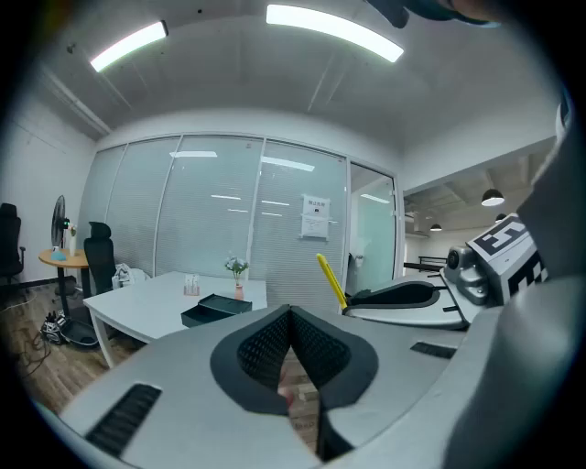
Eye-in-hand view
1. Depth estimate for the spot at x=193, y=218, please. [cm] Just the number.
130.6
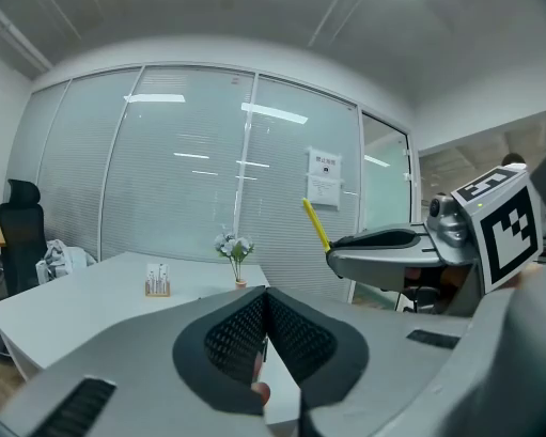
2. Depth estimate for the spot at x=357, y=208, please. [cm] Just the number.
143.4
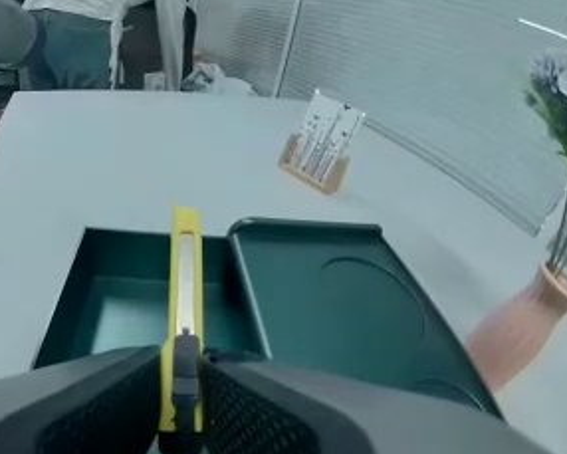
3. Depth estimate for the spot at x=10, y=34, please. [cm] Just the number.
6.0
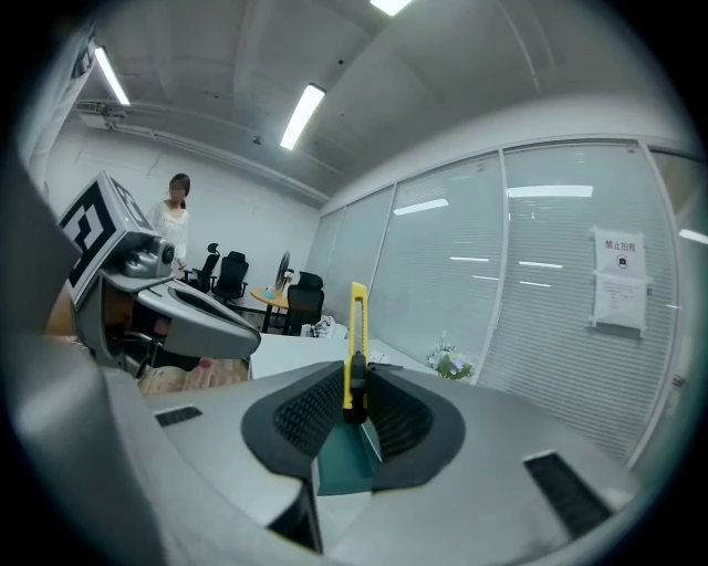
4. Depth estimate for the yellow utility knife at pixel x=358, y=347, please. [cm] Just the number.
11.9
